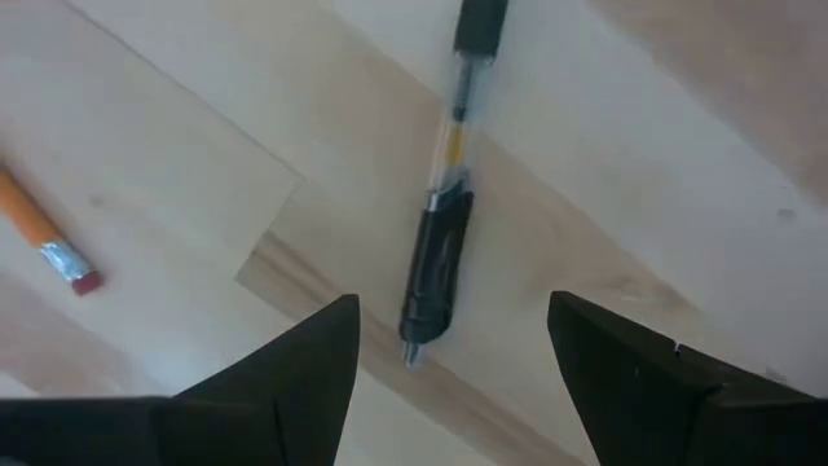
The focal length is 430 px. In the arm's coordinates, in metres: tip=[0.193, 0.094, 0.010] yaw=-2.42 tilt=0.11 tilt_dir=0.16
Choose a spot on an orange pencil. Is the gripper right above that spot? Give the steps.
Orange pencil: pixel (35, 227)
Where the gripper would land: (456, 284)
Error right in the picture: about -0.134 m
Error up in the picture: about 0.013 m
Picture right, in the arm's axes = (cos(yaw), sin(yaw)) = (cos(-2.42), sin(-2.42)) = (-0.751, -0.661)
Picture up, in the arm's axes = (-sin(yaw), cos(yaw)) = (0.661, -0.751)
Move = error right * picture right + error up * picture up = -0.134 * (-0.751, -0.661) + 0.013 * (0.661, -0.751) = (0.109, 0.079) m
New position = tip + move = (0.193, 0.094) + (0.109, 0.079) = (0.302, 0.173) m
Length of the move = sqrt(0.109^2 + 0.079^2) = 0.135 m
Lined up (within 0.02 m)? 0.135 >= 0.02, so no
